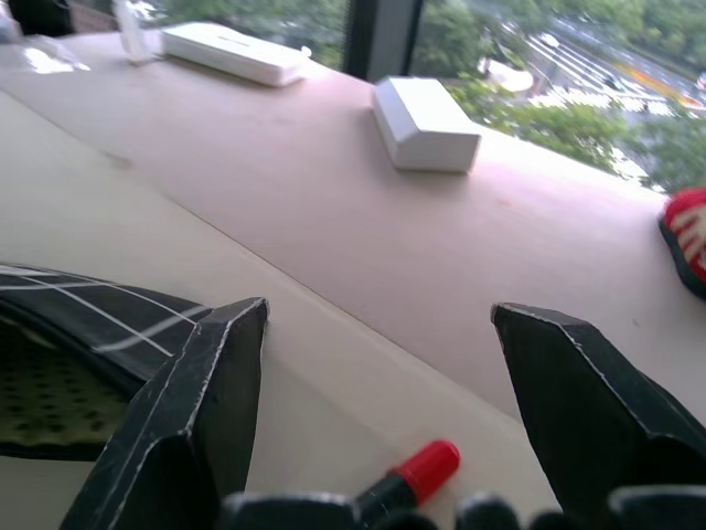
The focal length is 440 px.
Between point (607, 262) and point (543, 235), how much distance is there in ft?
0.188

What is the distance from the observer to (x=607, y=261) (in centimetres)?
38.1

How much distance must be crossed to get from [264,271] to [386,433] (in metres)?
0.148

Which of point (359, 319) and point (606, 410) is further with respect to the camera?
point (359, 319)

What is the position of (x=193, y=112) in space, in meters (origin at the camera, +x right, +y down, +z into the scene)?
(-0.180, -0.178, 0.507)

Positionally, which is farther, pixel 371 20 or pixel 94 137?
pixel 371 20

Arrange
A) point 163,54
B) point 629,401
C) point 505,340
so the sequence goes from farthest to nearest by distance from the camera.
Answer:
point 163,54, point 505,340, point 629,401

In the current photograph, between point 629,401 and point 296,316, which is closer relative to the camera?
point 629,401

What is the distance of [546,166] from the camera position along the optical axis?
51.6 centimetres

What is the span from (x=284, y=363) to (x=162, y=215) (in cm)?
18.0

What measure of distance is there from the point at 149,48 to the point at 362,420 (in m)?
0.598

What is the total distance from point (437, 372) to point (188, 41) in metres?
0.547

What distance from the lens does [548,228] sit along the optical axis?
1.353 ft

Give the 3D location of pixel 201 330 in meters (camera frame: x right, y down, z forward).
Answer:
(-0.025, 0.011, 0.075)

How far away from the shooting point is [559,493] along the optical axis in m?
0.074

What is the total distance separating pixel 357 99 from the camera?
2.096 feet

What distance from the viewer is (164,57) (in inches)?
23.92

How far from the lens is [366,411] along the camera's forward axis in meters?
0.230

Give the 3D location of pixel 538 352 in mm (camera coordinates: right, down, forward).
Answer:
(36, 17, 82)

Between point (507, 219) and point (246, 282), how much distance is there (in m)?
0.256

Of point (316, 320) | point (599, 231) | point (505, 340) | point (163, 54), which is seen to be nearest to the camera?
point (505, 340)

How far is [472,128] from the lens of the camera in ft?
1.429

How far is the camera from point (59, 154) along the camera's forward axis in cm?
40.1
